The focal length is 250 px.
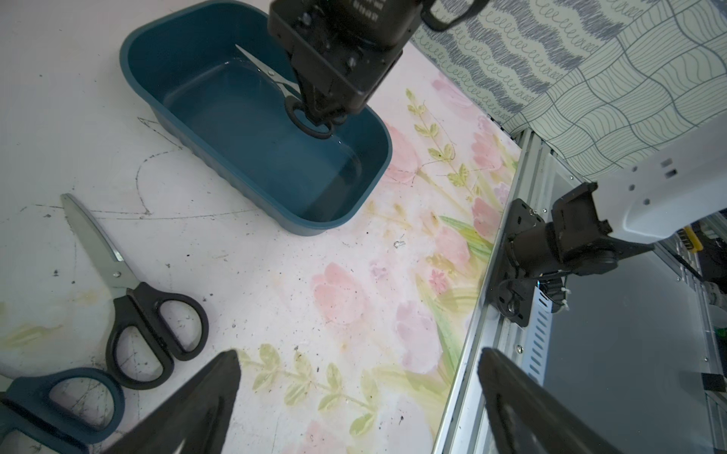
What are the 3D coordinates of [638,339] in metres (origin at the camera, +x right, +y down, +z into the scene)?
(0.492, 0.195, 0.447)

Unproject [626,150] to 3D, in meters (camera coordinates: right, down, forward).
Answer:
(0.522, -0.128, 0.496)

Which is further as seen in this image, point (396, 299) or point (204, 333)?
point (396, 299)

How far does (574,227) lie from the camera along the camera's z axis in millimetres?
309

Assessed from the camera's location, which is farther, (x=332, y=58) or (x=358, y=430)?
(x=358, y=430)

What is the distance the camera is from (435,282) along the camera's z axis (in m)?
0.33

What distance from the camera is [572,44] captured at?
1.427ft

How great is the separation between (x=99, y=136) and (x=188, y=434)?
29.4 cm

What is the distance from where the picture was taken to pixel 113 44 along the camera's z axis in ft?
0.90

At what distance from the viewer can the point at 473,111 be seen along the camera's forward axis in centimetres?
49.8

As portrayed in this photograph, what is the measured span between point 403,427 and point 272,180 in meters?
0.28

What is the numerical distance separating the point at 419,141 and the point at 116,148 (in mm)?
374

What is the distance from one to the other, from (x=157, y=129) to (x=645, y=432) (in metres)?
0.75

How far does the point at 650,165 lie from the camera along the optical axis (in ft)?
0.83

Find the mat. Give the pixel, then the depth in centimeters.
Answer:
(299,243), 28.2 centimeters

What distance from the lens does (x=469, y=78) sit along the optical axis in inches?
21.85

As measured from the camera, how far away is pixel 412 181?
0.38 metres

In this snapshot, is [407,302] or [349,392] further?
[407,302]
